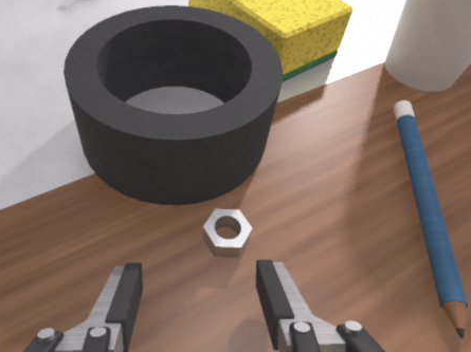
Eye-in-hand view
How far laterally do the gripper fingers have to travel to be aligned with the roll of tape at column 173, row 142? (in cm)
1 centimetre left
how far forward along the tool axis is the roll of tape relative to the finger tips
(in cm)
1 centimetre
Along the tool's pointing axis, how far past the tip is the pen? (in cm)
3 centimetres
To center the cup on the gripper's axis, what sideways and vertical motion is required? (in cm)
14 centimetres right and 11 centimetres up
Determine whether the gripper is lined up with the nut to a tolerance of 4.2 centimetres.
yep
The sponge, relative to the gripper: left side or right side?
right
The gripper should point straight at the pen. How far must it move in each in-plane direction? (in cm)
11 centimetres right and 1 centimetre up
Quick one: depth of the cup? (in cm)
23 centimetres
